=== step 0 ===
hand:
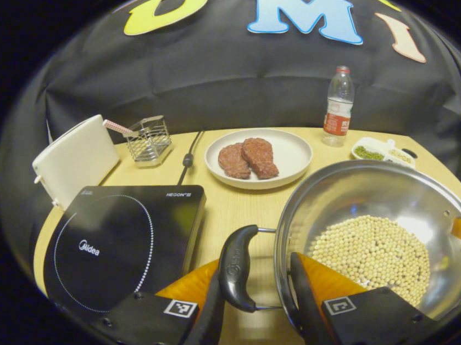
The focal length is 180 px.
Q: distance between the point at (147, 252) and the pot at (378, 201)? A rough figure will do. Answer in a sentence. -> The distance separating the point at (147, 252) and the pot at (378, 201) is roughly 297 mm.
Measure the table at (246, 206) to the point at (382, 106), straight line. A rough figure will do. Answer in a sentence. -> A string stretched from the table at (246, 206) to the point at (382, 106) would measure 579 mm.
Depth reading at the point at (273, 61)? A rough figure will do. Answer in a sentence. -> Measured from the camera, the point at (273, 61) is 385 mm away.
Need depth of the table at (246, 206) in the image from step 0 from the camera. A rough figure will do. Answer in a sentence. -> The distance between the camera and the table at (246, 206) in the image from step 0 comes out to 263 mm.
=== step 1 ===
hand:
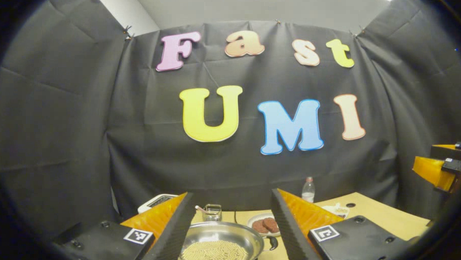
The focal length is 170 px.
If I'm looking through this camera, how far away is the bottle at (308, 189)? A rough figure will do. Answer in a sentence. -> Looking through the camera, the bottle at (308, 189) is about 657 mm away.
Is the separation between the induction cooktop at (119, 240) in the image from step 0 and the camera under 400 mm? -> yes
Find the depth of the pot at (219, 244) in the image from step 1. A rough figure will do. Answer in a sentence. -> Relative to the camera, the pot at (219, 244) in the image from step 1 sits at a depth of 419 mm.
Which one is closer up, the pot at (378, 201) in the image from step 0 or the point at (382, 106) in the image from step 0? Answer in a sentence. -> Between the pot at (378, 201) in the image from step 0 and the point at (382, 106) in the image from step 0, the one more in the foreground is the pot at (378, 201) in the image from step 0.
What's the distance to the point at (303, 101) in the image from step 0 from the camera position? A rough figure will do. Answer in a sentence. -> The camera sees the point at (303, 101) in the image from step 0 at a depth of 449 mm.
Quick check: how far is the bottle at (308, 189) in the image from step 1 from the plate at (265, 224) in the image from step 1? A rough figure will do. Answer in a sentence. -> The direct distance between the bottle at (308, 189) in the image from step 1 and the plate at (265, 224) in the image from step 1 works out to 271 mm.
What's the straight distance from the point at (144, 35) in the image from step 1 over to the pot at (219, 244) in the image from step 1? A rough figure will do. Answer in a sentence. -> The direct distance between the point at (144, 35) in the image from step 1 and the pot at (219, 244) in the image from step 1 works out to 1668 mm.
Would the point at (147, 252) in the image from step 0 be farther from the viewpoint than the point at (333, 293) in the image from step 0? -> yes
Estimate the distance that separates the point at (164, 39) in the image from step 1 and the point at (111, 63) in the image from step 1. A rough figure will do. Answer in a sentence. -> Measured in 3D, the distance from the point at (164, 39) in the image from step 1 to the point at (111, 63) in the image from step 1 is 479 mm.
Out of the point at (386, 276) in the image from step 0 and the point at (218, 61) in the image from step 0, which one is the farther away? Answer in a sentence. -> Checking the point at (386, 276) in the image from step 0 against the point at (218, 61) in the image from step 0, the farther from the camera turns out to be the point at (218, 61) in the image from step 0.
